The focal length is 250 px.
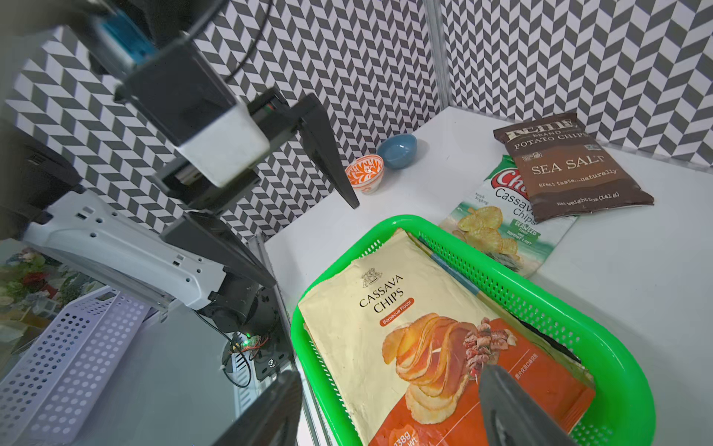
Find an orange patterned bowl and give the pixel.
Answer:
[365, 172]

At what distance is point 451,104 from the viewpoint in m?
0.801

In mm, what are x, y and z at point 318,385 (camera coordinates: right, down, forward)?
(-68, 173, 301)

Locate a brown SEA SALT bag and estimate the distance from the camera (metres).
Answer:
[567,166], 0.449 metres

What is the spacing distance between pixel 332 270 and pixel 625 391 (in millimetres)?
362

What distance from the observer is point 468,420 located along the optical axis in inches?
9.25

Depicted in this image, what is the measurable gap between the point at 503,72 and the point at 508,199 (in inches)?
12.67

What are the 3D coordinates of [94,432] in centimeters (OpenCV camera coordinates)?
(-54.6, 36.0, 48.3)

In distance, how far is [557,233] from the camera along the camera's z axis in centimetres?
41.6

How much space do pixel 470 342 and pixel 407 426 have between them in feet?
0.336

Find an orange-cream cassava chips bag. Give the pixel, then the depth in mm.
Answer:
(404, 328), 305 mm

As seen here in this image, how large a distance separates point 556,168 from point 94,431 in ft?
3.273

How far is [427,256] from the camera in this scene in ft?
1.224

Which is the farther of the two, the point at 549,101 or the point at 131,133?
the point at 549,101

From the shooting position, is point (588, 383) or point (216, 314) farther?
point (216, 314)

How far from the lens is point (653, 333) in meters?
0.300

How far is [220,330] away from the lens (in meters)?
0.422

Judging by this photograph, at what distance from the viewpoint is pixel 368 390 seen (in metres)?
0.281

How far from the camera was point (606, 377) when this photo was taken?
0.227 meters

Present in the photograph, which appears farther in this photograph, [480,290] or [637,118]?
[637,118]

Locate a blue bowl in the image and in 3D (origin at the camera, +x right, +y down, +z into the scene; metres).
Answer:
(397, 144), at (0.067, -0.236, 0.716)
